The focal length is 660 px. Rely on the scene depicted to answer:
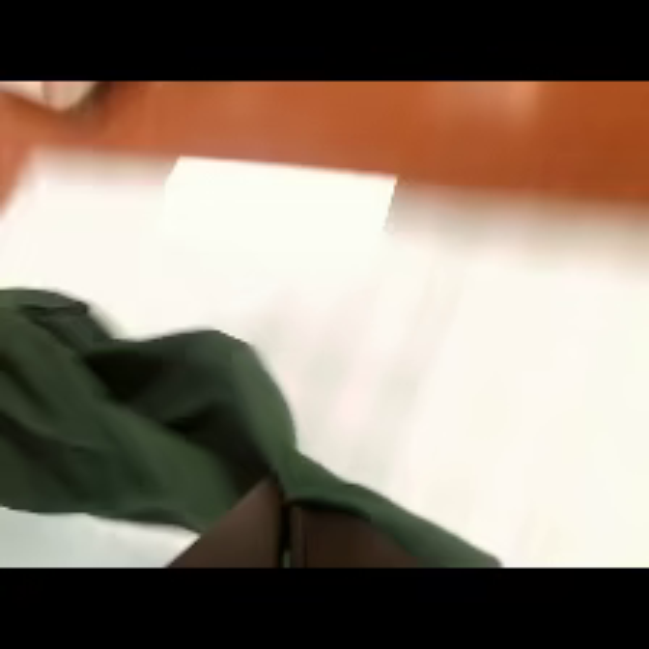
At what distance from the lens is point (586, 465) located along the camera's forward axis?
19.66 inches

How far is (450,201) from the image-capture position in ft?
2.065

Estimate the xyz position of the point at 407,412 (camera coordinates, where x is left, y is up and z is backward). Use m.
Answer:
(-0.106, -0.044, -0.564)

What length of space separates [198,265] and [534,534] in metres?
0.421

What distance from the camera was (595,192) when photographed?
575 millimetres

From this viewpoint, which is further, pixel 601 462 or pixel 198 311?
pixel 198 311

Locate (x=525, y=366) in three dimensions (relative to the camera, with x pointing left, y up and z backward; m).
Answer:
(-0.198, -0.005, -0.539)

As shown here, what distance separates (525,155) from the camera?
2.031ft

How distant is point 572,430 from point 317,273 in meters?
0.271

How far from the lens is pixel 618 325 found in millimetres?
520

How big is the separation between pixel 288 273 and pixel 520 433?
269 mm

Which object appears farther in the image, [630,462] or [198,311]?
[198,311]

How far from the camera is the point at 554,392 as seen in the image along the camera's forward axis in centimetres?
52.4

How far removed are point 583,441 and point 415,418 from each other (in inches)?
5.08

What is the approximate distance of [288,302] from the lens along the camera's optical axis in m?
0.647

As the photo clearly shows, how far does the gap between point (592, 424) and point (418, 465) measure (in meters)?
0.135

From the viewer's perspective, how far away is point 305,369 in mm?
613

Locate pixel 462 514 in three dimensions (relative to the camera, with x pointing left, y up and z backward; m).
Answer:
(-0.142, -0.121, -0.523)

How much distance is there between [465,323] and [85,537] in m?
0.405

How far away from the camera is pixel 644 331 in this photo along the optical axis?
513mm
